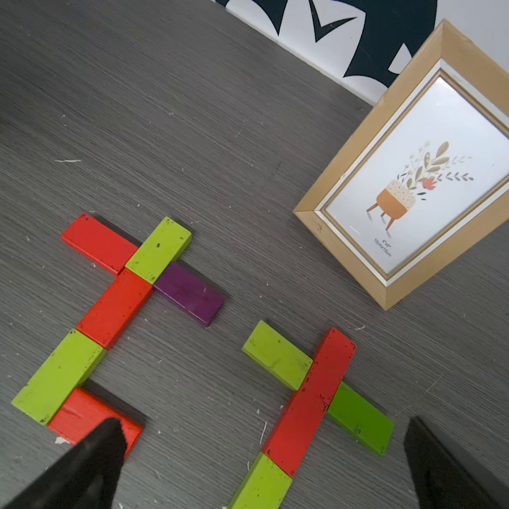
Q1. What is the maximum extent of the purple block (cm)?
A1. Looks like 5.9 centimetres.

